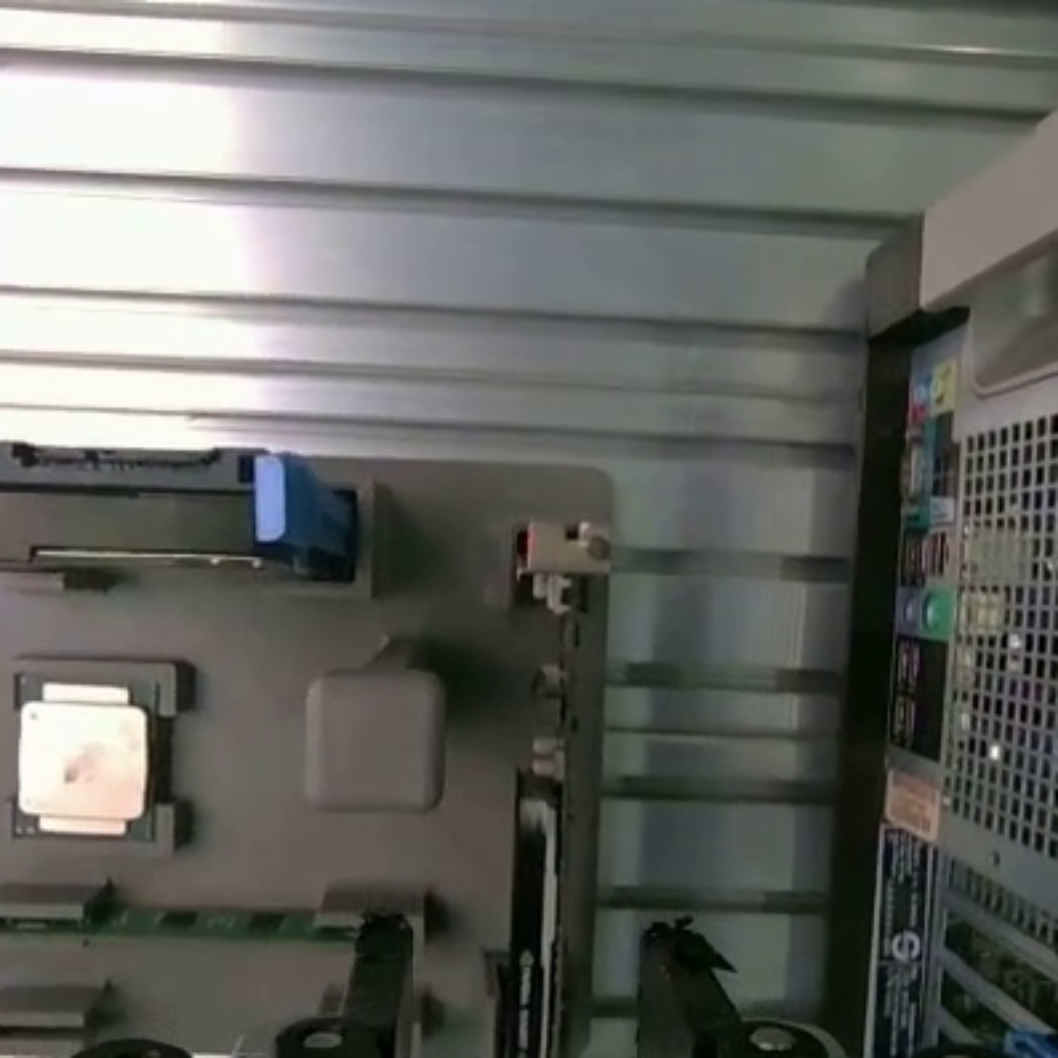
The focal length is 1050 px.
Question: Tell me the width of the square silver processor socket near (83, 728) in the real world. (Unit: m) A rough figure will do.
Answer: Probably around 0.04 meters.

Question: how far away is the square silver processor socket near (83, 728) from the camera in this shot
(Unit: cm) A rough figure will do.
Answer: Roughly 34 centimeters.

